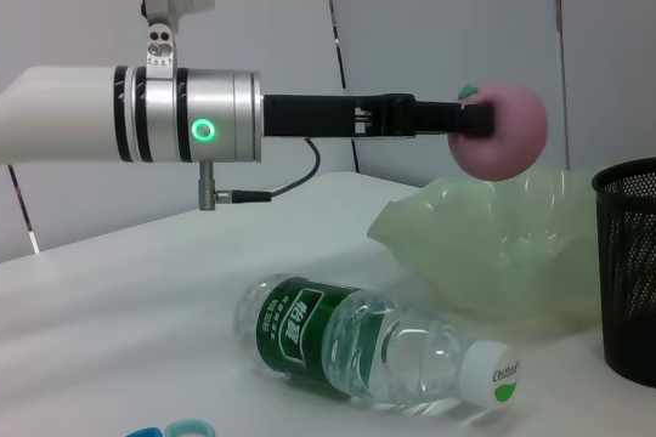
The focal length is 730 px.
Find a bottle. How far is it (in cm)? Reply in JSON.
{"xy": [352, 340], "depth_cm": 38.2}
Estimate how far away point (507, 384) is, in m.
0.358
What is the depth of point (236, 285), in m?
0.615
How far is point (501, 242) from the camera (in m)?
0.598
